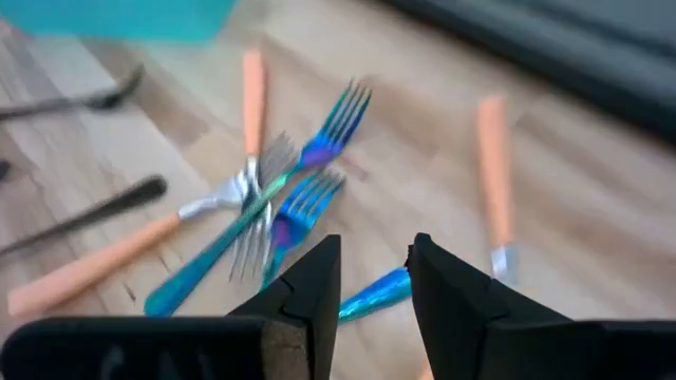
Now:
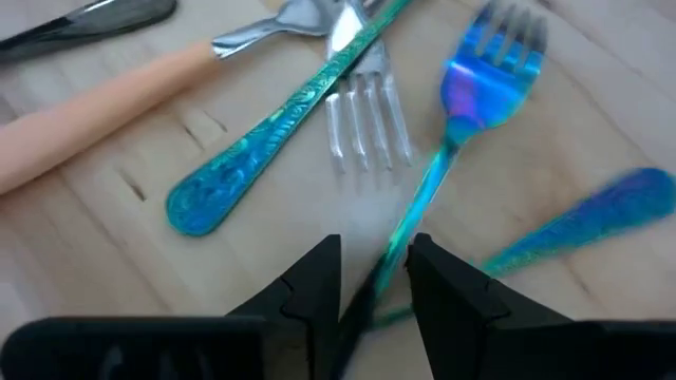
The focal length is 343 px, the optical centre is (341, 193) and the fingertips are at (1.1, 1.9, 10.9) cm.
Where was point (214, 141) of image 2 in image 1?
[175, 266]
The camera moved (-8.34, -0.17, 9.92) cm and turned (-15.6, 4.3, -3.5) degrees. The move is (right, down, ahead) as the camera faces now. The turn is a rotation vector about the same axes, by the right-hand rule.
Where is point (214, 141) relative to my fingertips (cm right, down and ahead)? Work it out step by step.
Same point in image 1: (175, 266)
Lens distortion: small
Without the rotation = (175, 266) rotated by (15.6, -4.3, 3.5) degrees = (144, 161)
Disparity in x = 144 - 214 = -70 px
Pixels from centre = 144 - 341 = -197 px
Depth = (focal length * move right - pixels from centre * move ahead) / disparity = (343 * (-8.34) - (-197) * 9.92) / (-70) = (-2860.62 - (-1954.24)) / (-70) = -906.38 / (-70) = 12.9 cm
Right of the camera = (x - centre x) * depth / focal length = (214 - 341) * 12.9 / 343 = -4.8 cm
Down from the camera = (y - centre y) * depth / focal length = (141 - 193) * 12.9 / 343 = -2.0 cm
Offset = (right, down, depth) - fingertips = (-4.8, -2.0, 12.9) - (1.1, 1.9, 10.9) = (-5.9, -3.9, 2.0) cm
Between the fingers? no
